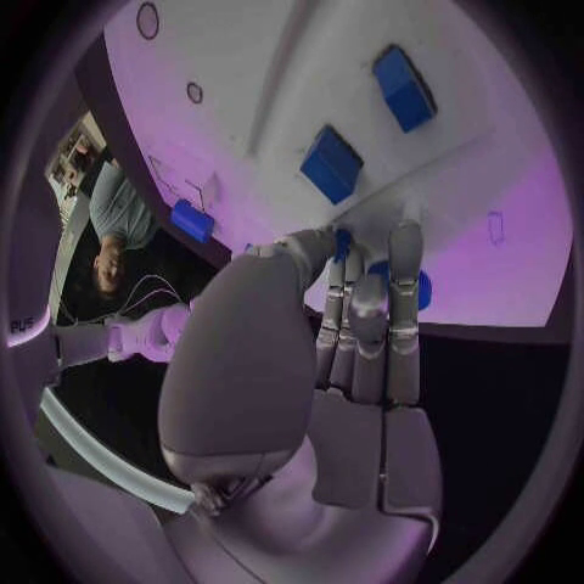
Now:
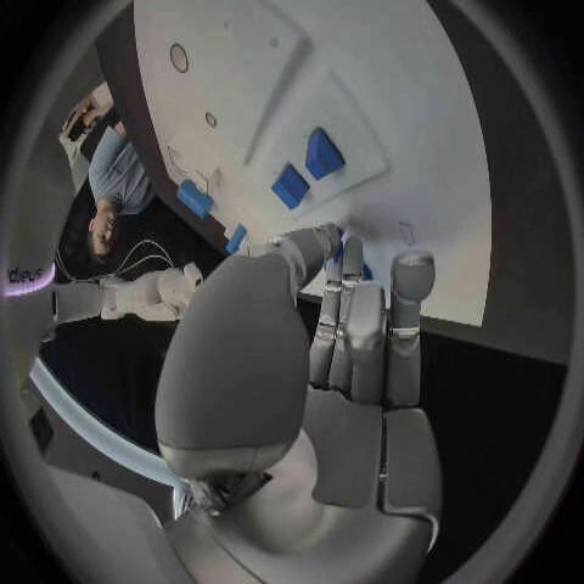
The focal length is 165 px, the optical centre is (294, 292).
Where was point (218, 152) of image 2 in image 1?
[210, 145]
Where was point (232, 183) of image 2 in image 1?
[235, 189]
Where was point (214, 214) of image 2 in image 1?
[217, 236]
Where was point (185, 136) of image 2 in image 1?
[167, 136]
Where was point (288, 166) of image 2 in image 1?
[328, 130]
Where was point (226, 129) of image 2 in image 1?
[218, 101]
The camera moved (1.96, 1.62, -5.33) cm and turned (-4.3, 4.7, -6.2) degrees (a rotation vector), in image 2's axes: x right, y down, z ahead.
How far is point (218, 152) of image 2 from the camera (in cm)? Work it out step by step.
Same point in image 1: (210, 145)
Lens distortion: too large to triangulate
Estimated depth ≈ 13.2 cm
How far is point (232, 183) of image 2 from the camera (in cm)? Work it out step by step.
Same point in image 1: (235, 189)
Lens distortion: too large to triangulate
Estimated depth ≈ 17.4 cm
